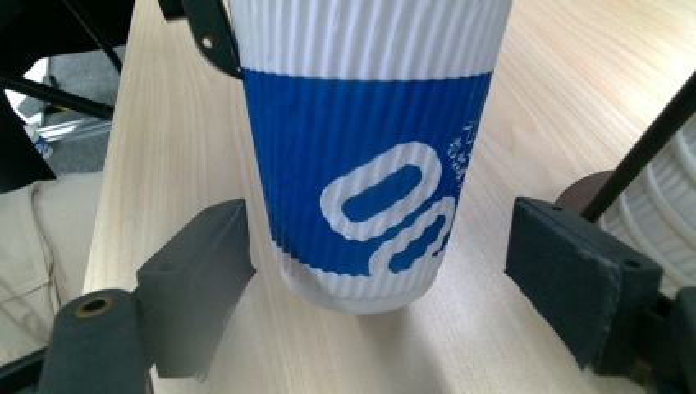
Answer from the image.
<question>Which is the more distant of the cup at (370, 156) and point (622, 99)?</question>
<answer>Point (622, 99)</answer>
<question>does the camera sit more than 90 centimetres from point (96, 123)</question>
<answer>Yes</answer>
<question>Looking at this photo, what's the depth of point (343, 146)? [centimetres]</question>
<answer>8.0 centimetres</answer>
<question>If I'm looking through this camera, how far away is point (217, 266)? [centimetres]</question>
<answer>7.6 centimetres</answer>
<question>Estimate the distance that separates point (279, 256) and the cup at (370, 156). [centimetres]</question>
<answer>3.7 centimetres</answer>
